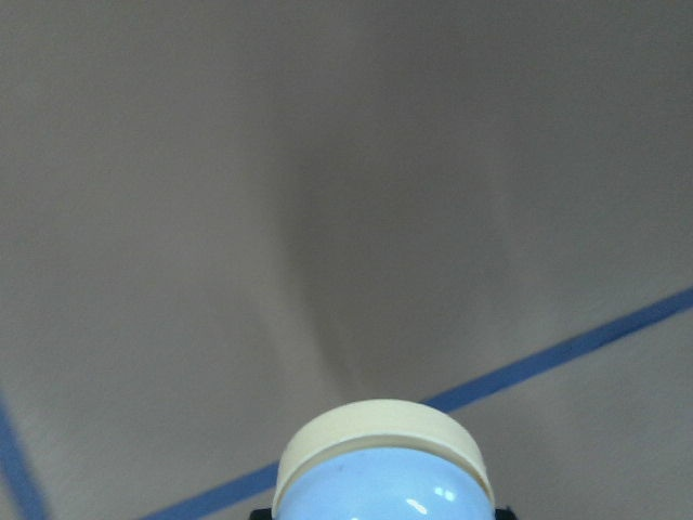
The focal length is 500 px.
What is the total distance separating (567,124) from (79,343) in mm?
242

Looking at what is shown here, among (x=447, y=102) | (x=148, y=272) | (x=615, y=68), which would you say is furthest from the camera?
(x=615, y=68)

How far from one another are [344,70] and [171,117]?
0.244ft

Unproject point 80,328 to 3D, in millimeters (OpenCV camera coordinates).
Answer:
(-105, 26, 199)

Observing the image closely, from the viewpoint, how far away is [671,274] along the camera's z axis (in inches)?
10.70

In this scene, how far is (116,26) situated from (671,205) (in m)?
0.278

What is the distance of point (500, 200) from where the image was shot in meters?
0.242

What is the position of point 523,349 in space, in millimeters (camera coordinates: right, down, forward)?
(89, 43, 253)

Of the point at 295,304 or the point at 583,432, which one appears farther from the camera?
the point at 583,432

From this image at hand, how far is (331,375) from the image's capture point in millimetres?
229

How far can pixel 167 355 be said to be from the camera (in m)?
0.209

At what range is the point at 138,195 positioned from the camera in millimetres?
199

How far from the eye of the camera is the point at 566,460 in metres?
0.264

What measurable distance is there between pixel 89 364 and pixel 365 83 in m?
0.163

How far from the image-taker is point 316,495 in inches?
5.22

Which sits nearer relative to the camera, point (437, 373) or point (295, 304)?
point (295, 304)

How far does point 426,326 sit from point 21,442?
6.94 inches

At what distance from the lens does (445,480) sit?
13.5 cm

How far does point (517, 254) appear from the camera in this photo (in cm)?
24.9

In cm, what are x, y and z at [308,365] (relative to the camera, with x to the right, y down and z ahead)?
(-1.7, 4.6, 22.6)

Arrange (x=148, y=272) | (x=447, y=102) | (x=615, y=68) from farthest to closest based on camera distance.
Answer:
(x=615, y=68) > (x=447, y=102) > (x=148, y=272)

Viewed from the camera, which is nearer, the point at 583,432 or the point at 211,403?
the point at 211,403

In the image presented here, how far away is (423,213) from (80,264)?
14.6cm
